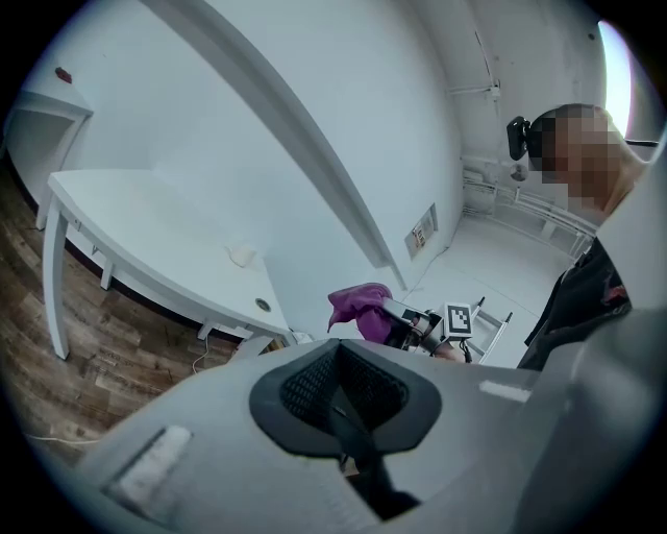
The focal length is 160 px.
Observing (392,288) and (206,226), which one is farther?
(392,288)

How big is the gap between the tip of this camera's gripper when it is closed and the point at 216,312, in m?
0.399

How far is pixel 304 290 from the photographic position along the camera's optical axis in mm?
1244

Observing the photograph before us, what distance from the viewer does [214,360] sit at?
79.0 cm

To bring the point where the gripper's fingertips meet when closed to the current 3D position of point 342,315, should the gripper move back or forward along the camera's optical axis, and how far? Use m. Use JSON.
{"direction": "forward", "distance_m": 0.210}

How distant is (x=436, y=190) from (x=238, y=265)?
5.791 ft

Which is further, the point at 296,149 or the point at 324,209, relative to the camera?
the point at 324,209

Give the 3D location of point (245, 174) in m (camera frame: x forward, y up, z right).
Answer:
(0.682, 0.450, -0.467)

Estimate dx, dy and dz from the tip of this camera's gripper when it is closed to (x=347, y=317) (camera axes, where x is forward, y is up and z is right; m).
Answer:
(0.210, -0.063, 0.015)

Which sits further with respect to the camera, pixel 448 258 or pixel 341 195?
pixel 448 258

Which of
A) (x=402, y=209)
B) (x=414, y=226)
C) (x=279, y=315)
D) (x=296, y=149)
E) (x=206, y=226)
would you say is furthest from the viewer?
(x=414, y=226)

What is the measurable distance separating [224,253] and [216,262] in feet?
0.353

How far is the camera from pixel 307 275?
1196 mm

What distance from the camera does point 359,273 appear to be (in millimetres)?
1518

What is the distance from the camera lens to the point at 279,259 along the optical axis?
3.312ft

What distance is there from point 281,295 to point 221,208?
0.726 metres

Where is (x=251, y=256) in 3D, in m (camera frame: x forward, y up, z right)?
(0.611, 0.026, -0.354)

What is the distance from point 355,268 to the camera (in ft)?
4.777

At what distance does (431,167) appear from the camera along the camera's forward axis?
1180mm

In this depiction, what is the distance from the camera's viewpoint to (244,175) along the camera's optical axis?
680mm

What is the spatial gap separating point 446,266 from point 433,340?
210.7cm

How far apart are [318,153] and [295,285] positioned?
2.991 ft

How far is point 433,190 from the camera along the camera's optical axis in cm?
132.6

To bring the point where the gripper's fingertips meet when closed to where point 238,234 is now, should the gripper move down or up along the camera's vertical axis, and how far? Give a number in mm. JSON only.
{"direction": "up", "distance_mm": 212}

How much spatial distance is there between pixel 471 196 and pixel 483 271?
105.1cm

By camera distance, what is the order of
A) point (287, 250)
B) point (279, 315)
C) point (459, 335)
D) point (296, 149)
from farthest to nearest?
point (287, 250) > point (296, 149) > point (279, 315) > point (459, 335)

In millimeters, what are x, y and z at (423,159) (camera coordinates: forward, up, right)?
(1082, 864, 726)
